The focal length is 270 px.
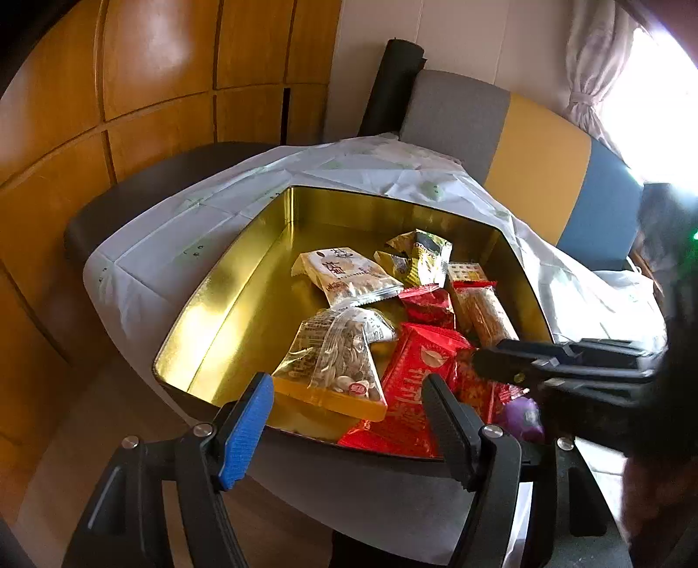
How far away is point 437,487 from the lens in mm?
140

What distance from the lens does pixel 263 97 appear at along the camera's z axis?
0.76 m

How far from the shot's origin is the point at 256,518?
20.45 inches

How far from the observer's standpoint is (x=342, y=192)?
11.95 inches

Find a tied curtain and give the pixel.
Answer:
(589, 74)

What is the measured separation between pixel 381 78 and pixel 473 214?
921 millimetres

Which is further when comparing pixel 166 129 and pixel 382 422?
pixel 166 129

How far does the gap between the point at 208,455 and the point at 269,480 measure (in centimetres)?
12.0

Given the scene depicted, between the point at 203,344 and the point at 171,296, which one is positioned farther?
the point at 171,296

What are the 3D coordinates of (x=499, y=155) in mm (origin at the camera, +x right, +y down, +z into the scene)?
(569, -552, 760)

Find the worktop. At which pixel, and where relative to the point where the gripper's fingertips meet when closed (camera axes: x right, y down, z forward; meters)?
[144, 262], offset (-0.238, -0.085, 0.119)

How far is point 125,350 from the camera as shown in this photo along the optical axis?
0.20 metres

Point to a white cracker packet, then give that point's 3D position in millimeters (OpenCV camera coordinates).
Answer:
(345,275), at (-1, -24, 224)

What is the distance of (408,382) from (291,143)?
1.24 metres

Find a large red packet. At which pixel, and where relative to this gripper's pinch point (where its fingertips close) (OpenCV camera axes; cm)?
(415, 385), offset (4.4, 1.6, 3.1)

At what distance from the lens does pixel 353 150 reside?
23.94 inches

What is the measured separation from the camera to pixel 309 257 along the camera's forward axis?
0.24 meters

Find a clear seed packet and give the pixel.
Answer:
(336, 367)

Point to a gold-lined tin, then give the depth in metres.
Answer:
(227, 306), 0.214 metres

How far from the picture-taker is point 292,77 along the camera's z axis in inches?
32.27

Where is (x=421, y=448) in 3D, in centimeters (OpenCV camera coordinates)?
(4.5, 8.5, 13.9)

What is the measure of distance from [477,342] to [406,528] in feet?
0.51

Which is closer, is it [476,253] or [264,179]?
[476,253]
